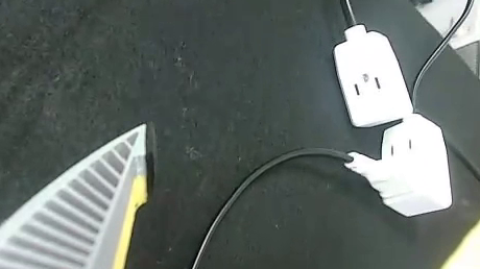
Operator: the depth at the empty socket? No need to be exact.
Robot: 264 mm
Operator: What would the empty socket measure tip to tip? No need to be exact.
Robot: 59 mm
